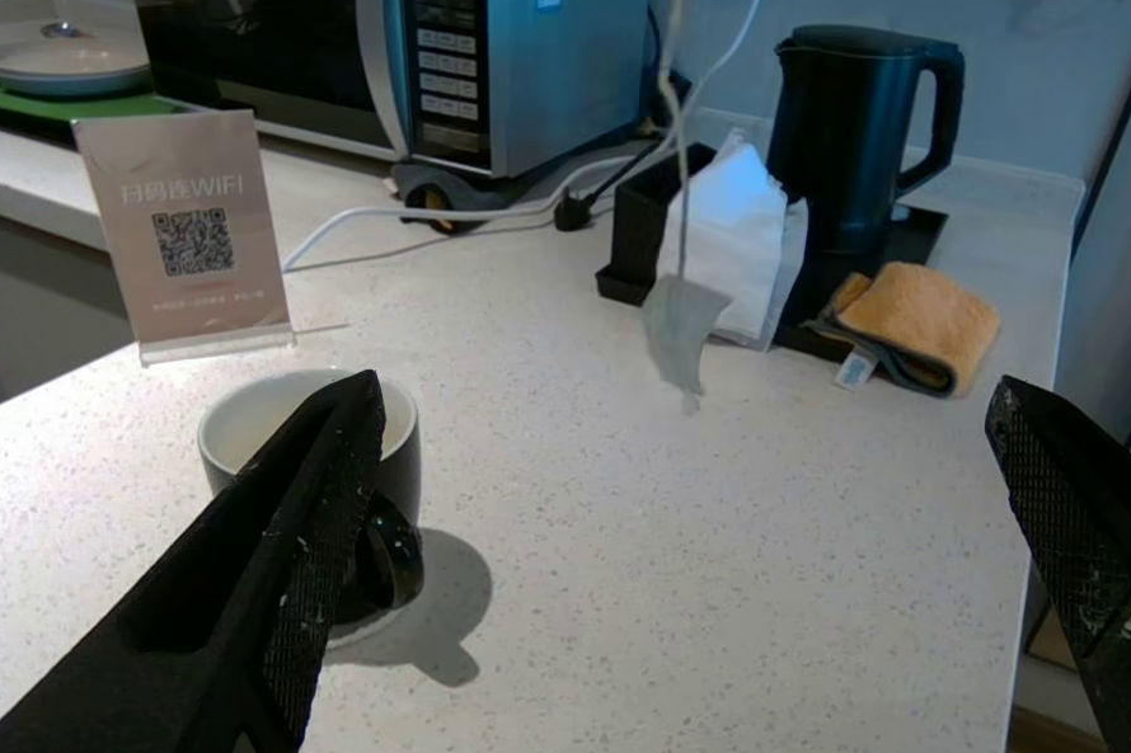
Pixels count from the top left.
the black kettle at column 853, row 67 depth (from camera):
68.9 cm
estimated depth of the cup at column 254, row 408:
37.6 cm
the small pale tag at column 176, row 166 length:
15.6 cm
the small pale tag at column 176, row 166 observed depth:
51.0 cm
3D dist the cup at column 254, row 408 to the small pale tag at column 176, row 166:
23.4 cm
